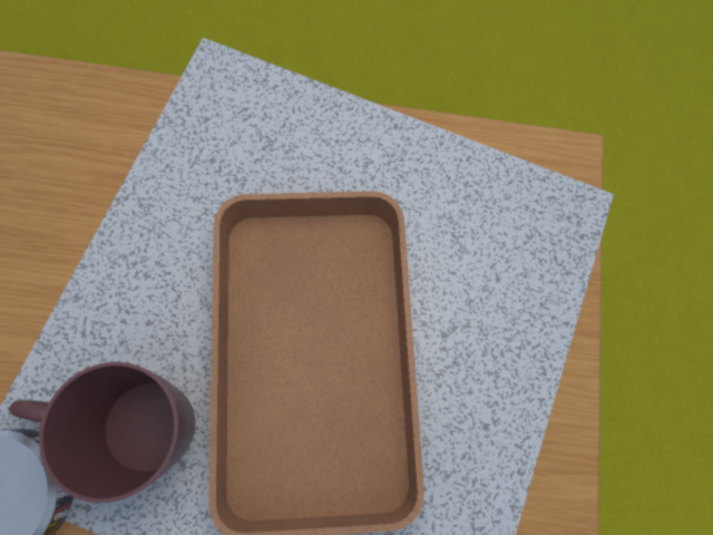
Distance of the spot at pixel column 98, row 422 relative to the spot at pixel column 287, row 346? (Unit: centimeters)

14.1

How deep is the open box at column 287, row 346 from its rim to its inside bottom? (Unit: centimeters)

4.0

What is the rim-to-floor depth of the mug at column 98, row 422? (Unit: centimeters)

7.6

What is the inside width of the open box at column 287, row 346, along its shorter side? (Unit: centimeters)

12.9

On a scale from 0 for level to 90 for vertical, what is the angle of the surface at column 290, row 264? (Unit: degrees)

0

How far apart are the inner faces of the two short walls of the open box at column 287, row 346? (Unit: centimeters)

22.3

